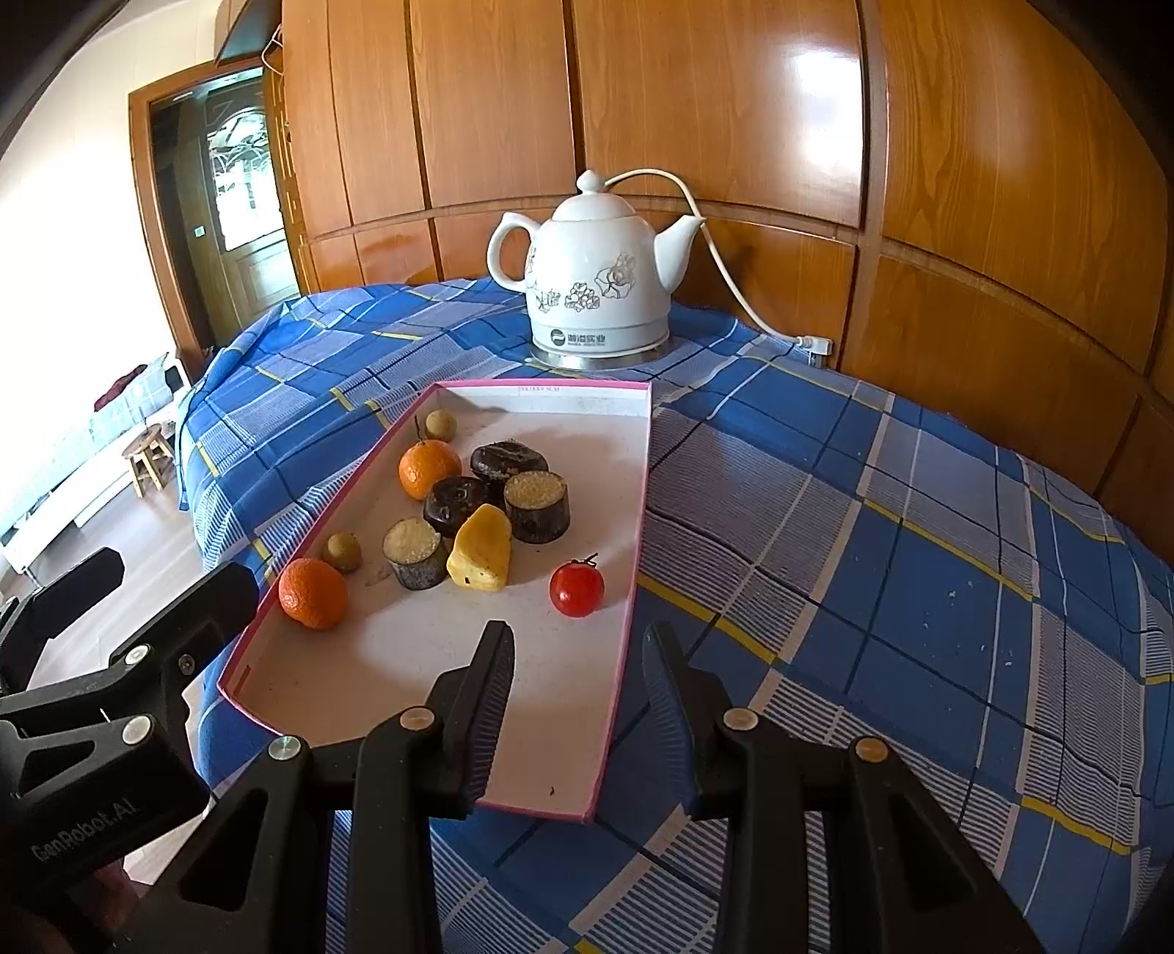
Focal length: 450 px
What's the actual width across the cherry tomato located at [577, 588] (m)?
around 0.026 m
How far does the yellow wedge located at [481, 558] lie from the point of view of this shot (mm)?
around 212 mm
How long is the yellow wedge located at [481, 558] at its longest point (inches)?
around 1.8 in
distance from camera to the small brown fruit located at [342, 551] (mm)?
around 235 mm
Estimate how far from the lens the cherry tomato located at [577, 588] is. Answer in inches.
around 8.0 in
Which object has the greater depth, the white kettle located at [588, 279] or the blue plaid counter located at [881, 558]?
the white kettle
